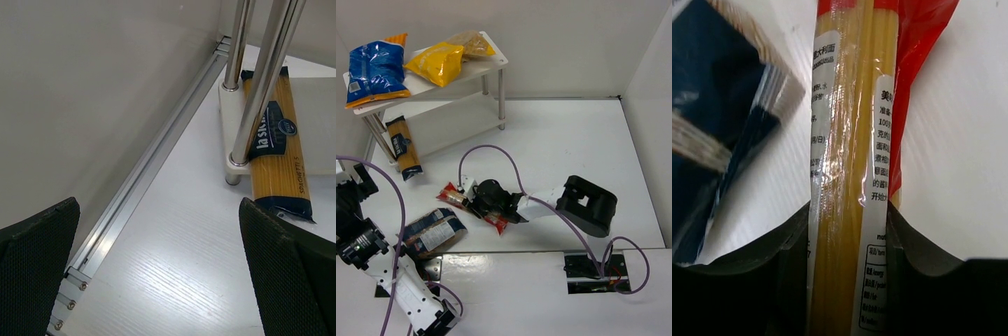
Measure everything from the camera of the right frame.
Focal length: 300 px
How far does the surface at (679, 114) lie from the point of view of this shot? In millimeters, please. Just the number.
125
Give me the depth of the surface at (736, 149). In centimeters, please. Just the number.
14.6
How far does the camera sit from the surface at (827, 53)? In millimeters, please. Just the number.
117
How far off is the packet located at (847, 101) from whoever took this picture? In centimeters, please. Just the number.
11.1
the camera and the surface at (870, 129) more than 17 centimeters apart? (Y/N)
N
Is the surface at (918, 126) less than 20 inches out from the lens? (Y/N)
Y
